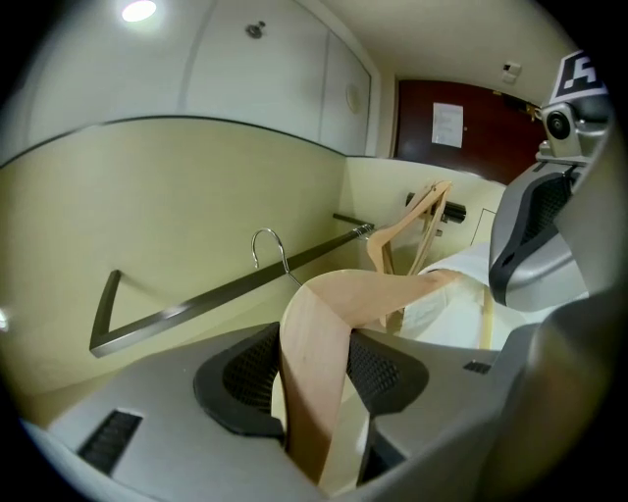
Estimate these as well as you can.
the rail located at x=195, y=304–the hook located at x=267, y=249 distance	13 inches.
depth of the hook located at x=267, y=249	19 inches.
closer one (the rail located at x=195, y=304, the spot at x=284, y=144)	The rail located at x=195, y=304.
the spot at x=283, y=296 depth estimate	22 inches.
